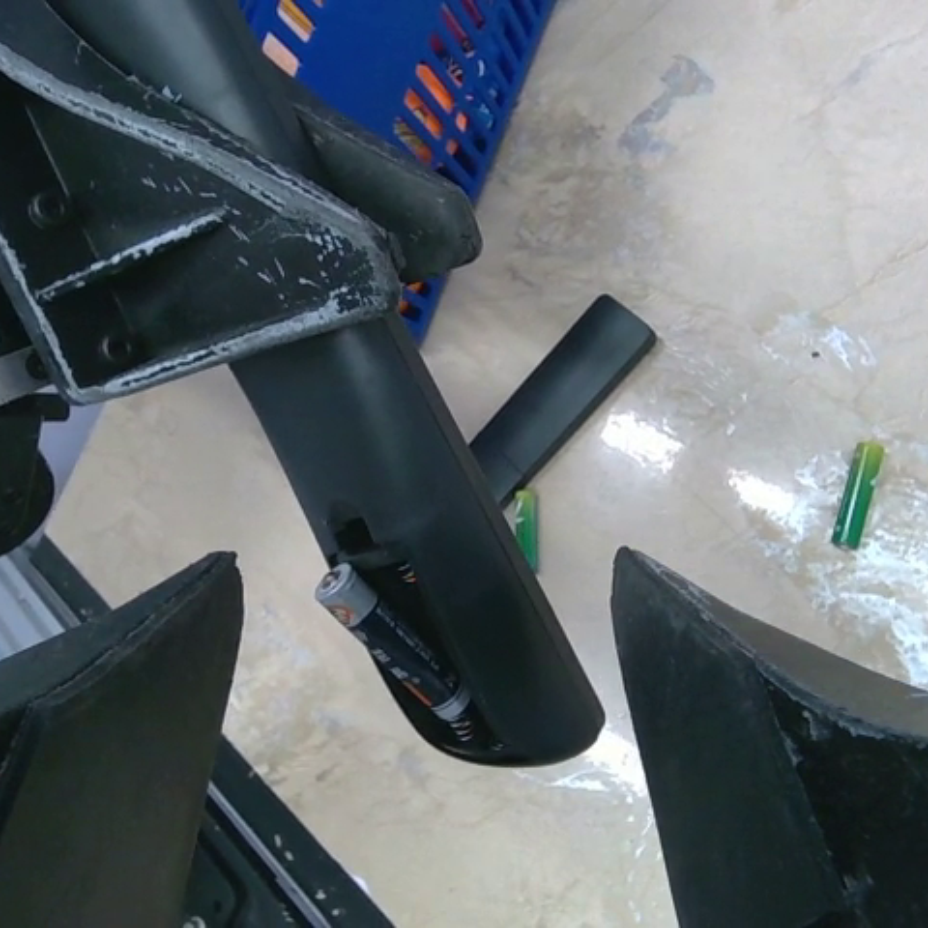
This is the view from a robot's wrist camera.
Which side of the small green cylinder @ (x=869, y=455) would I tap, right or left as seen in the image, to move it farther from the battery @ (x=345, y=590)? Left.
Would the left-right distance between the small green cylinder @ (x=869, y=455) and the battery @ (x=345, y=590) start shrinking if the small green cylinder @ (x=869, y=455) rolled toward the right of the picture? No.
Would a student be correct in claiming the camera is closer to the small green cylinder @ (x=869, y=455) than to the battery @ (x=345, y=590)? No.
